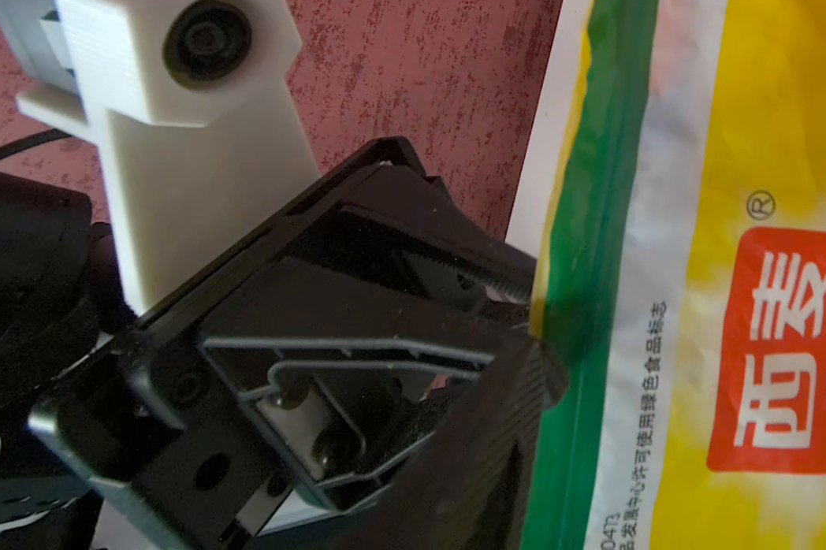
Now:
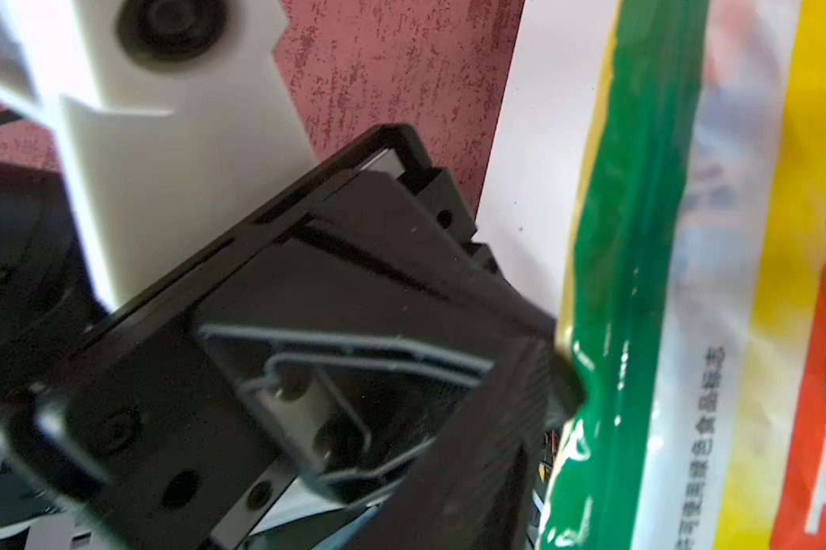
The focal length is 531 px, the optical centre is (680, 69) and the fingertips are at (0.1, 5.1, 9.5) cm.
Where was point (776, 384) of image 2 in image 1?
[706, 326]
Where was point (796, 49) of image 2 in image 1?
[720, 67]
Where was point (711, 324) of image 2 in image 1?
[652, 281]
